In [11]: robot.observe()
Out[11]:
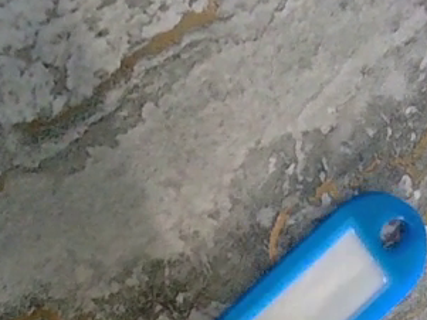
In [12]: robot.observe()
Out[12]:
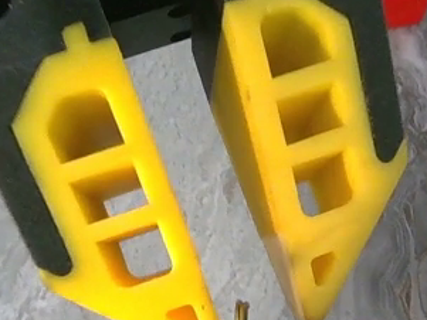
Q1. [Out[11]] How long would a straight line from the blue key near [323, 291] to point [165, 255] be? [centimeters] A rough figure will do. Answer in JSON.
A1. {"answer_cm": 3}

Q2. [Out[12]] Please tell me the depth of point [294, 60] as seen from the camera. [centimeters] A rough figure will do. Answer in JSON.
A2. {"answer_cm": 10}

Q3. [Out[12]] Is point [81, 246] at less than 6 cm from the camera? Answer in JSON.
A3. {"answer": false}

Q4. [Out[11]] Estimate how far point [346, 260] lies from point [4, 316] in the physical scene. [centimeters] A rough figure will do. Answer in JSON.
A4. {"answer_cm": 6}

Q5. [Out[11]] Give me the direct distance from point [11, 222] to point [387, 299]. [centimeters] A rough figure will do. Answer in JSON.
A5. {"answer_cm": 7}

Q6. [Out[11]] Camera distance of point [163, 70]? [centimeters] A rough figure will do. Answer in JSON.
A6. {"answer_cm": 8}

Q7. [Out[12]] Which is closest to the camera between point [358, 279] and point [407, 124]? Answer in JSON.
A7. {"answer": "point [358, 279]"}

